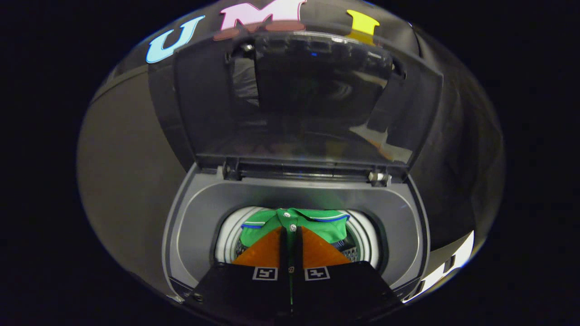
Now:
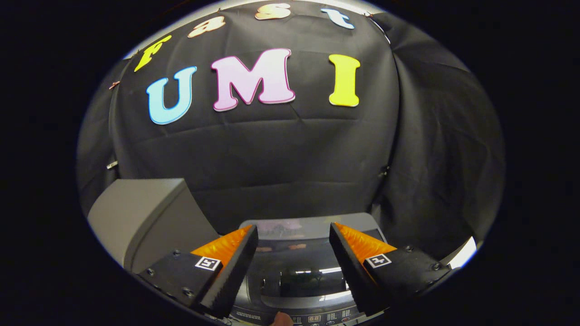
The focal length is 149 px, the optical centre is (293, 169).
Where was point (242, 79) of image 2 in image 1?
[250, 15]
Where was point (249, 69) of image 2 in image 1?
[259, 8]
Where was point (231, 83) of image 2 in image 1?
[237, 19]
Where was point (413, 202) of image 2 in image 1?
[419, 167]
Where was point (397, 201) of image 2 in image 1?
hidden
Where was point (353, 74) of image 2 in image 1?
[370, 26]
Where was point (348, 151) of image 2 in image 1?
hidden
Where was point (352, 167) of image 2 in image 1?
hidden
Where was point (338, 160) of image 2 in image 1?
hidden
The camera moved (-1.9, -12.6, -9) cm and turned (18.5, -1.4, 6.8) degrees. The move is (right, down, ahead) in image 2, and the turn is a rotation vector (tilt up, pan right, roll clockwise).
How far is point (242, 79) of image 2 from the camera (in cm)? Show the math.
Match in image 1: (250, 15)
Lens distortion: too large to triangulate
Depth ≈ 47.2 cm
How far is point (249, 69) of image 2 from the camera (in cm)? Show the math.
Match in image 1: (259, 8)
Lens distortion: too large to triangulate
Depth ≈ 45.2 cm
